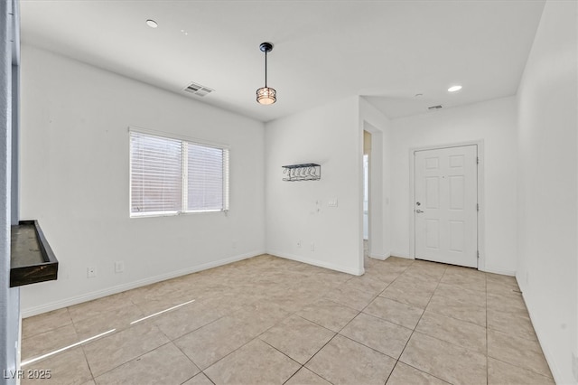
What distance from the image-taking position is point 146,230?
3.32m

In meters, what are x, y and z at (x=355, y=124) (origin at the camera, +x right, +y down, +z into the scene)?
(1.00, -1.03, 3.72)

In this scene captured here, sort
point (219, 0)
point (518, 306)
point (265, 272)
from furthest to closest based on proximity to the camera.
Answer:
point (265, 272) > point (518, 306) > point (219, 0)

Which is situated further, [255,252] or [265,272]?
[255,252]

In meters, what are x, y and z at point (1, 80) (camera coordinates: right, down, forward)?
(-0.72, -0.28, 0.62)

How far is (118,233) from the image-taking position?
3.08 metres

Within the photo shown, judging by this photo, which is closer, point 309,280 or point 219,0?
point 219,0

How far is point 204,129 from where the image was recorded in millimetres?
4004

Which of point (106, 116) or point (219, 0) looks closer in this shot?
point (219, 0)

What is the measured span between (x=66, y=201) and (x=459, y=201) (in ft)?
17.9

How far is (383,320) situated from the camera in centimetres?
240

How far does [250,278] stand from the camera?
3561mm

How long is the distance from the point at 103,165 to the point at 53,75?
102 centimetres

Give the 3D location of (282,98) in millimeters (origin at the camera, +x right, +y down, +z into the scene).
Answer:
(-105, -1465, 3846)

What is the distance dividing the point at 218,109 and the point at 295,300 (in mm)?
3244

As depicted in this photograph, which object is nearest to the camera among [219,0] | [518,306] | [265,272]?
[219,0]

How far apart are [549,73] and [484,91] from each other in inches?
75.1

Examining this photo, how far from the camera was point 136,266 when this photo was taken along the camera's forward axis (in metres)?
3.23

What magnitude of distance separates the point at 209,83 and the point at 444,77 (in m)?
3.05

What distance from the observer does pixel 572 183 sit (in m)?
1.41

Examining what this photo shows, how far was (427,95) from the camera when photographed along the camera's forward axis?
3678 mm

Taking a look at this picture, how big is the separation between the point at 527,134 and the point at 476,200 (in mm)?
1544

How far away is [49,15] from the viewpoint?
210 cm
